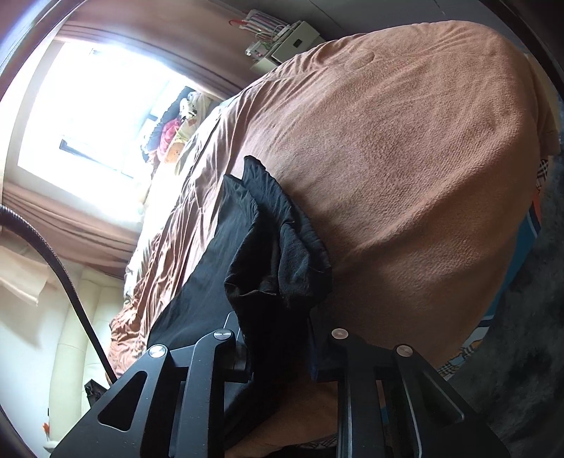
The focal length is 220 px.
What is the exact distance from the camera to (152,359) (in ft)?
0.200

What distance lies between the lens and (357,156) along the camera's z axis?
17.3 cm

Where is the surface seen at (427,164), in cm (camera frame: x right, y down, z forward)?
(10.0, -5.3, 12.2)

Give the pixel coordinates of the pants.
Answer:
(261, 260)

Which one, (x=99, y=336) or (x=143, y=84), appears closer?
(x=99, y=336)

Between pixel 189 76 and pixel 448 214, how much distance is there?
1.630m

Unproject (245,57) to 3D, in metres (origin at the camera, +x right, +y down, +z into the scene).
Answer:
(-0.232, -1.239, 1.114)

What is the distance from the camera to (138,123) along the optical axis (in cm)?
174.4

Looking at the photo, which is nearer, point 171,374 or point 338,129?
point 171,374

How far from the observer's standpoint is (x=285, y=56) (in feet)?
3.361

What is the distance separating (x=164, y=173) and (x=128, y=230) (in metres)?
0.532

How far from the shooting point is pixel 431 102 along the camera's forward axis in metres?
0.126

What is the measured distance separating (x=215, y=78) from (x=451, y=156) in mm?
1589

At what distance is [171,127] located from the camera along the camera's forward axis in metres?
1.412

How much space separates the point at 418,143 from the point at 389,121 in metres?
0.041

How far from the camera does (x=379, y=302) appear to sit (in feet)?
0.411

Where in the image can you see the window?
[92, 105]

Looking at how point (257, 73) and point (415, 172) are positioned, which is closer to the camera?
point (415, 172)

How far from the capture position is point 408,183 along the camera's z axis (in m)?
0.131
